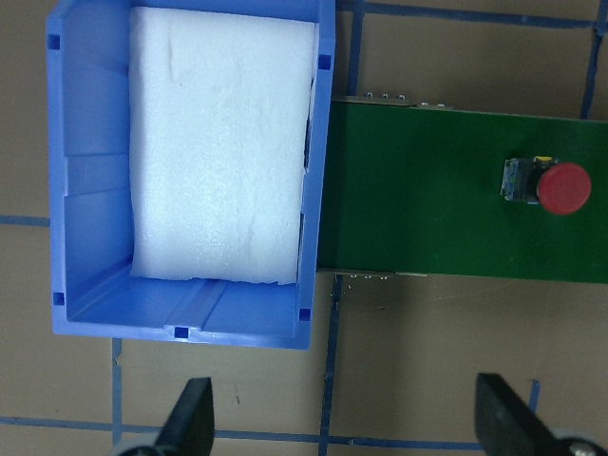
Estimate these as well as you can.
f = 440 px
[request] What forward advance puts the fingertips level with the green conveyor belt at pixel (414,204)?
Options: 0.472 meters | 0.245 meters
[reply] 0.245 meters
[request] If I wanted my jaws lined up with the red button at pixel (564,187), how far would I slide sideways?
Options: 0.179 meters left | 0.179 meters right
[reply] 0.179 meters right
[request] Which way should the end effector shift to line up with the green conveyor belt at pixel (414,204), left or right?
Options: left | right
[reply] right
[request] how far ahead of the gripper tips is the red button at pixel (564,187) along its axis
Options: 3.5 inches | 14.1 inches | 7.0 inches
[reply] 7.0 inches
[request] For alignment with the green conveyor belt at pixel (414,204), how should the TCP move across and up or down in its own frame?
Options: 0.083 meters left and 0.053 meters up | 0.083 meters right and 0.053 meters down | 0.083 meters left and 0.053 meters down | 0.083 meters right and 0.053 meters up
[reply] 0.083 meters right and 0.053 meters up
